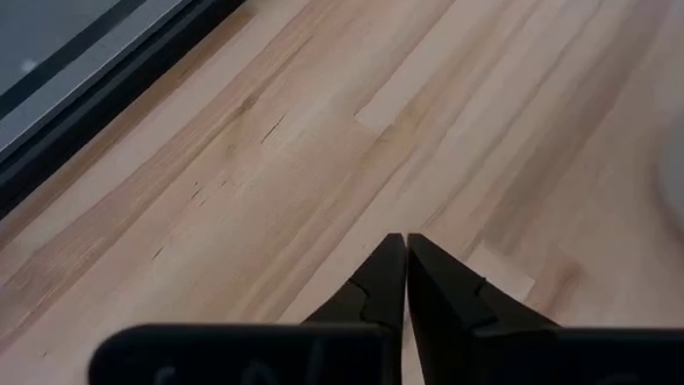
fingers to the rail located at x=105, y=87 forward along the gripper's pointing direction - 156 mm
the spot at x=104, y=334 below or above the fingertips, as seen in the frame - below
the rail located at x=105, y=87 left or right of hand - left
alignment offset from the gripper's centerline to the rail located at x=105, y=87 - left: 188 mm, up: 35 mm
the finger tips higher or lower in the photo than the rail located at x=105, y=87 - lower
